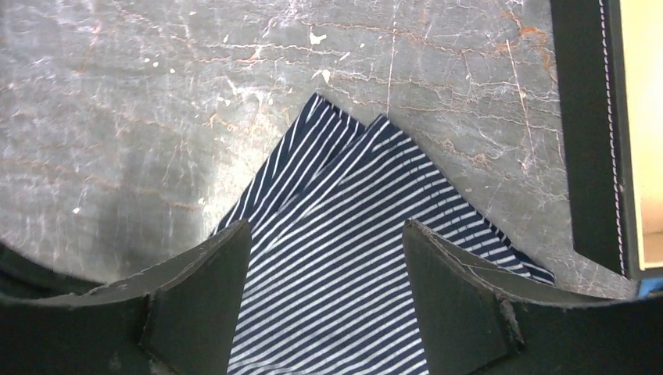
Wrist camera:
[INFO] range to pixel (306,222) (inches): 9
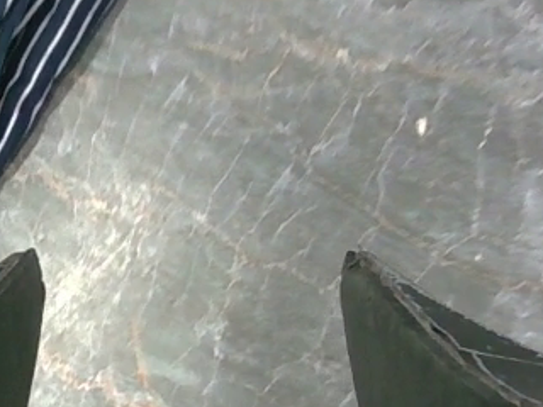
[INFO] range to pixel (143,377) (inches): 9
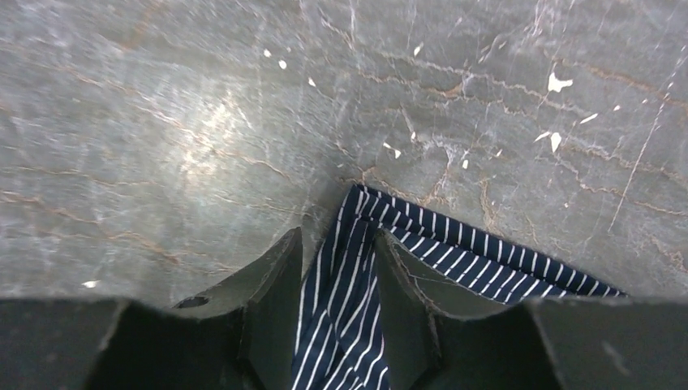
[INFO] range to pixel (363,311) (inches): 7
